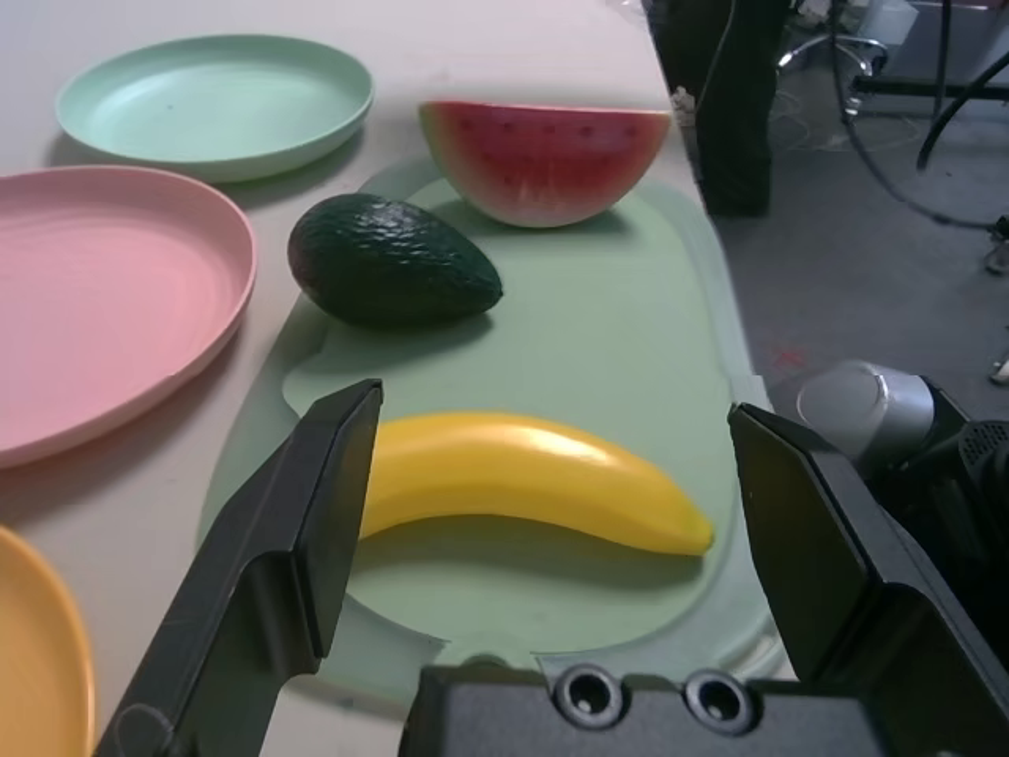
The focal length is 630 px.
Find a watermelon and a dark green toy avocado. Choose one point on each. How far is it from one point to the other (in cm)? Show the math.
Watermelon: at (538, 166), depth ~ 30.7 cm
Dark green toy avocado: at (376, 261), depth ~ 24.7 cm
Offset in the image plane ~ 8.9 cm
Depth offset = 30.7 - 24.7 = 6.0 cm
Straight-line distance = sqrt(offset in the image plane**2 + depth offset**2) = sqrt(8.9**2 + 6.0**2) = 10.7 cm
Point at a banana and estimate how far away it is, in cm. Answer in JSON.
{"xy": [453, 464], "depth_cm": 19.4}
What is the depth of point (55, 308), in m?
0.280
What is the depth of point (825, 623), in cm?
8.7
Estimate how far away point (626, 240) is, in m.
0.336
